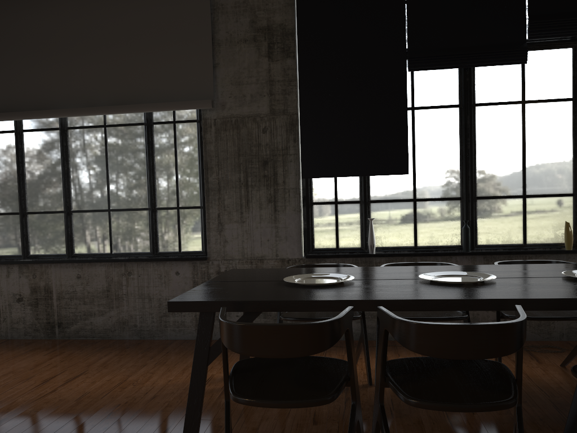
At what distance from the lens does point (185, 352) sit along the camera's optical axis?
18.1 feet

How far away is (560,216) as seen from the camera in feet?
18.1

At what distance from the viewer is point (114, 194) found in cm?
618

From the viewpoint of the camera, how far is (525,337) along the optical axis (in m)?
2.42

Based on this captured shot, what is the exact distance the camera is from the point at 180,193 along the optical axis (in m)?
6.07

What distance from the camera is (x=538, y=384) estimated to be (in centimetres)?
422

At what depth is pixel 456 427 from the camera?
346cm

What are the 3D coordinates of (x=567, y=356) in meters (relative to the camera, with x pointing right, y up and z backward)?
(2.76, -1.22, -4.95)

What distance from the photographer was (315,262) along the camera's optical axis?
580 centimetres

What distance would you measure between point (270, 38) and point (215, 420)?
4168 mm

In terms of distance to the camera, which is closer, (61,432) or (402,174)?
(61,432)

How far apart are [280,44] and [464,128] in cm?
228

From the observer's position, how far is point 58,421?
12.4 feet

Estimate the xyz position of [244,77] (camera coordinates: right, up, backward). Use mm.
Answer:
(-513, 1798, -5792)

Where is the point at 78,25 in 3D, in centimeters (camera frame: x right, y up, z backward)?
(-251, 248, -598)

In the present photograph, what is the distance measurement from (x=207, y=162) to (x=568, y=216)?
412 cm

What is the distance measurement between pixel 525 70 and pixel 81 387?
5561 mm

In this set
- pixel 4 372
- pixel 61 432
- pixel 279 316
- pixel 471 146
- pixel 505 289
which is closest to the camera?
pixel 505 289

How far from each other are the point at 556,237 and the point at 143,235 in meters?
4.80

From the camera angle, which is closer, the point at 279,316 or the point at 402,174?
the point at 279,316

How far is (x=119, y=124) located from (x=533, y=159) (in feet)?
15.9

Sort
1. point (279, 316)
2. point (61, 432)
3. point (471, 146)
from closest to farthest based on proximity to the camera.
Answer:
point (61, 432) → point (279, 316) → point (471, 146)

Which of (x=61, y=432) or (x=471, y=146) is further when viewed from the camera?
(x=471, y=146)
